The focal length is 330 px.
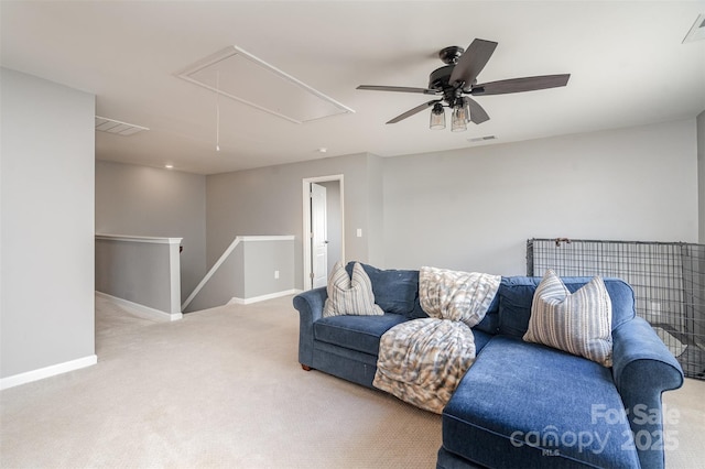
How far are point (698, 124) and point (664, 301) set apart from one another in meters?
1.94

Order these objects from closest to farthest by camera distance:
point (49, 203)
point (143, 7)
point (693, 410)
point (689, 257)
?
point (143, 7) → point (693, 410) → point (49, 203) → point (689, 257)

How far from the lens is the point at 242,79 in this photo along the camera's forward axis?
8.66 feet

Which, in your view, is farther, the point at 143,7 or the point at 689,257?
the point at 689,257

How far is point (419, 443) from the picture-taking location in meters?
1.83

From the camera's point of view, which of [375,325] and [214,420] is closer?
[214,420]

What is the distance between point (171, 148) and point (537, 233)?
5370 mm

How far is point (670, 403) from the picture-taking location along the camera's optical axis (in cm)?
228

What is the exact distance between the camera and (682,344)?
3.25 meters

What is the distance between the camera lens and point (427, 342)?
210 centimetres

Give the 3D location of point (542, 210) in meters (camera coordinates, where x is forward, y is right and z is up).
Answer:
(4.42, 2.54, 0.32)

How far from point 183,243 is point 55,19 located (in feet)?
18.7

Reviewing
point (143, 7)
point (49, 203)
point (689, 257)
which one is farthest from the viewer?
point (689, 257)

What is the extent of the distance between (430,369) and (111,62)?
3.05 metres

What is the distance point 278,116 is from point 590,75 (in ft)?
9.21

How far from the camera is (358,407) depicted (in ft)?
7.14

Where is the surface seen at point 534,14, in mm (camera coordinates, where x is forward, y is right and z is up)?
(1859, 1027, 1238)

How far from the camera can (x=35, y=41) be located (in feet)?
6.93

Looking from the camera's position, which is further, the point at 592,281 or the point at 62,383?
the point at 62,383

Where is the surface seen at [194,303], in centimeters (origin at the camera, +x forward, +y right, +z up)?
(589, -282, -123)

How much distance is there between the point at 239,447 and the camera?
178 cm

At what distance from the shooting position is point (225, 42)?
2.13m

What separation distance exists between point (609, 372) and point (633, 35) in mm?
2033
